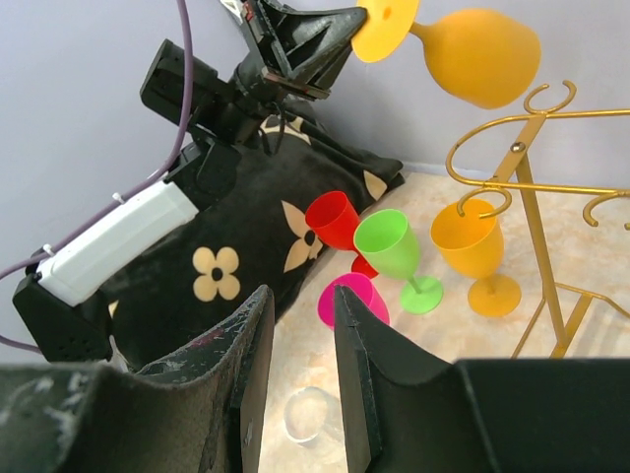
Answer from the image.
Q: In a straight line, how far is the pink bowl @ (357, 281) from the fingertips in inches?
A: The fingertips are 14.9 in from the pink bowl.
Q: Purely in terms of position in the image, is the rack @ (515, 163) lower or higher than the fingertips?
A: The rack @ (515, 163) is higher in the image.
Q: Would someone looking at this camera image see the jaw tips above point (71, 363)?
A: Yes.
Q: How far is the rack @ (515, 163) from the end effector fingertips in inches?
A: Distance is 7.9 in.
